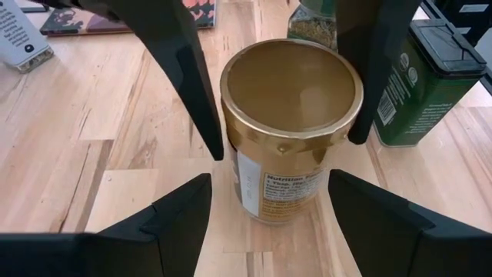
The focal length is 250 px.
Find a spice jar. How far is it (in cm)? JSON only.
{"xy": [288, 100], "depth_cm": 10.7}
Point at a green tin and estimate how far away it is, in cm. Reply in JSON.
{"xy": [419, 85], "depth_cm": 16.8}
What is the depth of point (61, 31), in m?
0.307
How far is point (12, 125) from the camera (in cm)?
23.3
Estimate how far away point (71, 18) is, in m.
0.321
